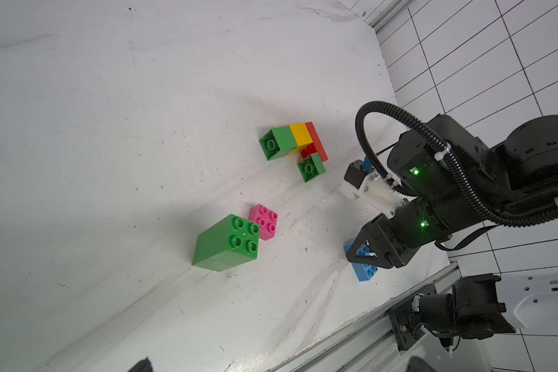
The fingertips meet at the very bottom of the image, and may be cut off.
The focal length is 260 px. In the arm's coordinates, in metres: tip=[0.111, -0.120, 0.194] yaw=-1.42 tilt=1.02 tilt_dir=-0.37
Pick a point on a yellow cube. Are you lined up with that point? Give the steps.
Yellow cube: at (301, 133)
Spot straight below the gripper: (140, 344)
Gap right in the image ≈ 0.173 m
Gap up in the image ≈ 0.268 m
Image right, in the arm's axes = (cos(yaw), sin(yaw)) = (cos(-1.42), sin(-1.42)) = (0.150, -0.989)
Image up, in the arm's axes = (-sin(yaw), cos(yaw)) = (0.989, 0.150)
Move = gap right × image right + gap up × image up = 0.173 × (0.150, -0.989) + 0.268 × (0.989, 0.150) = (0.291, -0.131) m
Target = tip + move = (0.111, -0.120) + (0.291, -0.131) = (0.402, -0.251) m
Distance to move = √(0.291² + (-0.131)²) = 0.319 m
Lined up (within 0.02 m)? 0.319 ≥ 0.02, so no
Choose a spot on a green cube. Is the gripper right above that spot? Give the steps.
Green cube: at (276, 143)
Spot straight below the gripper: (140, 344)
Gap right in the image ≈ 0.131 m
Gap up in the image ≈ 0.237 m
Image right, in the arm's axes = (cos(yaw), sin(yaw)) = (cos(-1.42), sin(-1.42)) = (0.150, -0.989)
Image up, in the arm's axes = (-sin(yaw), cos(yaw)) = (0.989, 0.150)
Move = gap right × image right + gap up × image up = 0.131 × (0.150, -0.989) + 0.237 × (0.989, 0.150) = (0.254, -0.094) m
Target = tip + move = (0.111, -0.120) + (0.254, -0.094) = (0.365, -0.214) m
Distance to move = √(0.254² + (-0.094)²) = 0.271 m
Lined up (within 0.02 m)? 0.271 ≥ 0.02, so no
